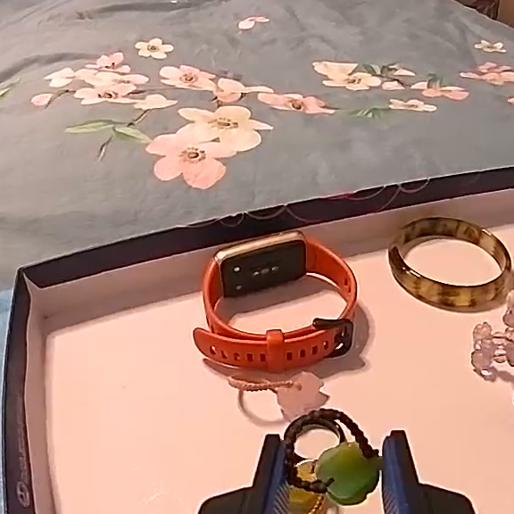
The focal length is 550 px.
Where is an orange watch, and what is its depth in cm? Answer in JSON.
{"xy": [263, 264], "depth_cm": 24.2}
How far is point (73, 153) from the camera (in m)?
0.439
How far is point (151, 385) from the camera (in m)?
0.211
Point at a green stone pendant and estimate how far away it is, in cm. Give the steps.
Position in the image: (348, 474)
Edge pixels: (327, 449), (369, 492)
Span in pixels = √((369 − 327)² + (492 − 449)²) = 60 px
Real span ≈ 1.4 cm
Depth = focal length × real span ÷ span in pixels = 550 × 1.4 ÷ 60 = 12.8 cm
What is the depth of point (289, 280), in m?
0.254
